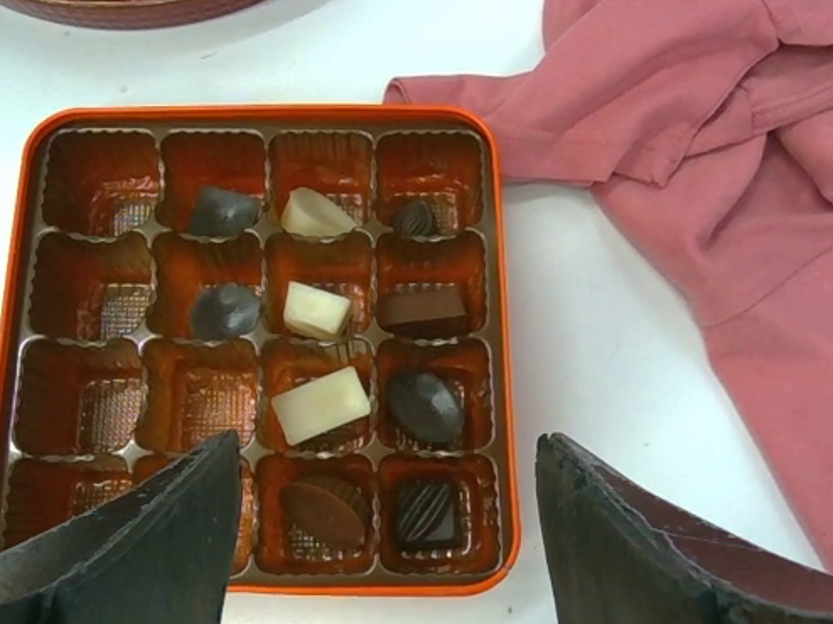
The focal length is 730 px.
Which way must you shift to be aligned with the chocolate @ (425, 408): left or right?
right
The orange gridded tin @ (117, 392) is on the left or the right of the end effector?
left
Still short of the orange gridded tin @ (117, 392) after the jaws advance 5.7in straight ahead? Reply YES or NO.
NO
